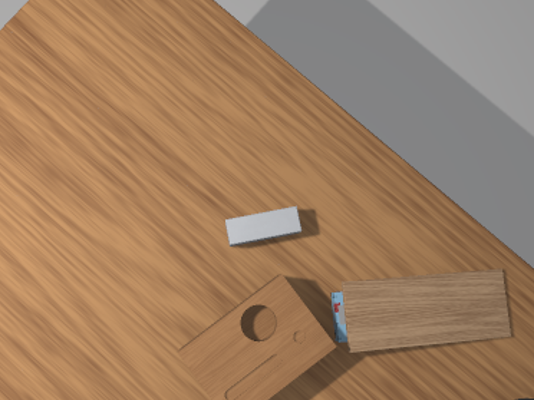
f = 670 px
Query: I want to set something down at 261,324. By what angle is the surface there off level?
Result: 0 deg.
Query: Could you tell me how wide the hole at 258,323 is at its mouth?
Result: 0.04 metres.
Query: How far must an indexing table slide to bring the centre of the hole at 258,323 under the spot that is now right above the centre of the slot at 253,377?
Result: 0.06 metres.
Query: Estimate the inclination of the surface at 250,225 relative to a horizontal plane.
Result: 0 deg.
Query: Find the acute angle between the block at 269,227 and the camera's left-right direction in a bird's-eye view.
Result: 11 deg.
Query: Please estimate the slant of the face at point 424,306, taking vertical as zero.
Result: 82 deg.
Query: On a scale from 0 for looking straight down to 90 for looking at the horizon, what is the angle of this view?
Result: 9 deg.
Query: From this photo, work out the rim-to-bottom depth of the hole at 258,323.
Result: 0.02 metres.
